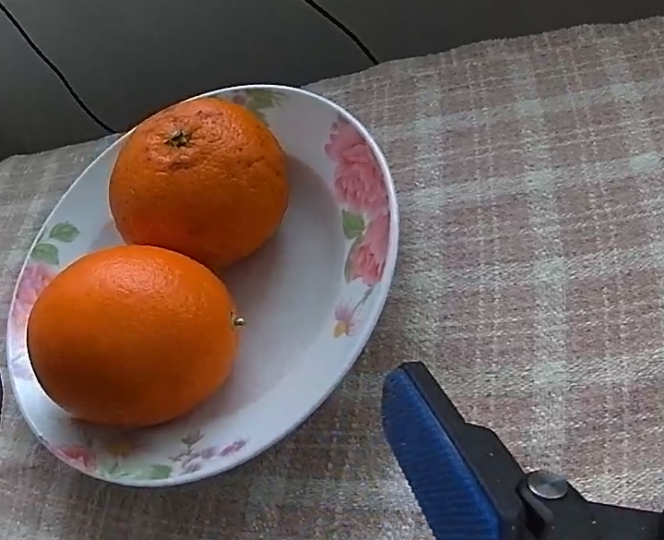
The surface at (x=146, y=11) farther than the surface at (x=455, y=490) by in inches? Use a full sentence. Measured from the camera, the surface at (x=146, y=11) sits behind the surface at (x=455, y=490) by 11.5 in.
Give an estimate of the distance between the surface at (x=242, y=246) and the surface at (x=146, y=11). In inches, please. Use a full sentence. The surface at (x=146, y=11) lies at a distance from the surface at (x=242, y=246) of about 10.6 in.
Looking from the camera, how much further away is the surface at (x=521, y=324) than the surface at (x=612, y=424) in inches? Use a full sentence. The surface at (x=521, y=324) is more remote from the camera than the surface at (x=612, y=424) by 1.1 in.
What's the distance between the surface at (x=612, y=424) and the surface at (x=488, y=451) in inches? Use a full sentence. The straight-line distance between the surface at (x=612, y=424) and the surface at (x=488, y=451) is 3.9 in.
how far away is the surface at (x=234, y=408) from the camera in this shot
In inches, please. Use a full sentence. The z-distance from the camera to the surface at (x=234, y=408) is 7.5 in.
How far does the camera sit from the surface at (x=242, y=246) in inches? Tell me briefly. The depth at the surface at (x=242, y=246) is 8.3 in.
